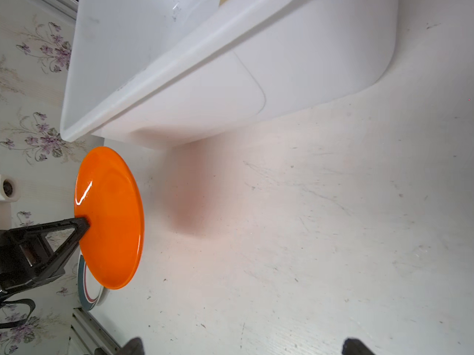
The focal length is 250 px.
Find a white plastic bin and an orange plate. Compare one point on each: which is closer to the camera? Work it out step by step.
White plastic bin: pixel (186, 67), depth ~ 15.6 cm
Orange plate: pixel (108, 199), depth ~ 31.3 cm
Compare the depths: 15.6 < 31.3
Closer to the camera: white plastic bin
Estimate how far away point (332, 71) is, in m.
0.18
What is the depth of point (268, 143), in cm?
28.4
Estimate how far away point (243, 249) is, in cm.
29.2
